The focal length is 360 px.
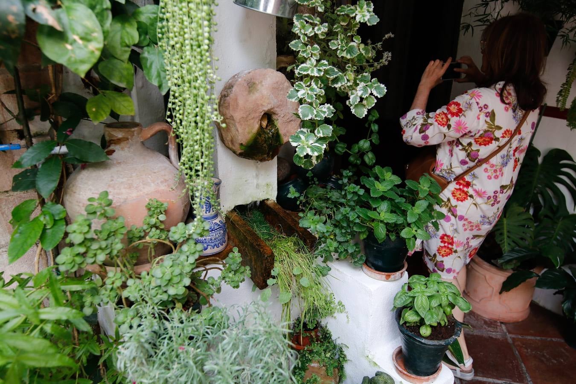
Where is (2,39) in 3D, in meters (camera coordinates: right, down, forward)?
(-0.58, -0.31, 0.74)

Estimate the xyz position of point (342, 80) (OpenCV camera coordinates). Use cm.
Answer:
(21, -42, 138)

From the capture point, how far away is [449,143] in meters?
1.81

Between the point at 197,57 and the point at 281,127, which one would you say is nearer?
the point at 197,57

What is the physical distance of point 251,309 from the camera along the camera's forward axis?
1627 millimetres

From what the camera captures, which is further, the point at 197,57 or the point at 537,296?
the point at 537,296

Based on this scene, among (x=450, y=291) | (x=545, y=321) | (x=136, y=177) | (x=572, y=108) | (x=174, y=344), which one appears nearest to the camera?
(x=174, y=344)

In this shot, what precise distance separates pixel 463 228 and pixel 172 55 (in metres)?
1.60

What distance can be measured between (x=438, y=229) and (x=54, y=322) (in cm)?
131

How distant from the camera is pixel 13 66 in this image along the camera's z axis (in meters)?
0.89

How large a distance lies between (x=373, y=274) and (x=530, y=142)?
70.8 inches

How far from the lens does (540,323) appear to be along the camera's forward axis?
2.49m

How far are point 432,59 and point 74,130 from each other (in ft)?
6.76

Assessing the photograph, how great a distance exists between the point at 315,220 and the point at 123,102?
80cm

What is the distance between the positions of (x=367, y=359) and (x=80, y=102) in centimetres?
146

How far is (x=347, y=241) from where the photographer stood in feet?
4.88

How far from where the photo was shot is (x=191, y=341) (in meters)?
0.91

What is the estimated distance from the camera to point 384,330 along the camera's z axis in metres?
1.54

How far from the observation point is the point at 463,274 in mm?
2098

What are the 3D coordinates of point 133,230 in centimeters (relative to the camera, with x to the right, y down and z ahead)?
(-47, 12, 111)

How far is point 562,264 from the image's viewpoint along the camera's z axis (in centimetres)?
244

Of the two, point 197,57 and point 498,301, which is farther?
point 498,301

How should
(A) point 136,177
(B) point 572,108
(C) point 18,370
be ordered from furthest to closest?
(B) point 572,108
(A) point 136,177
(C) point 18,370
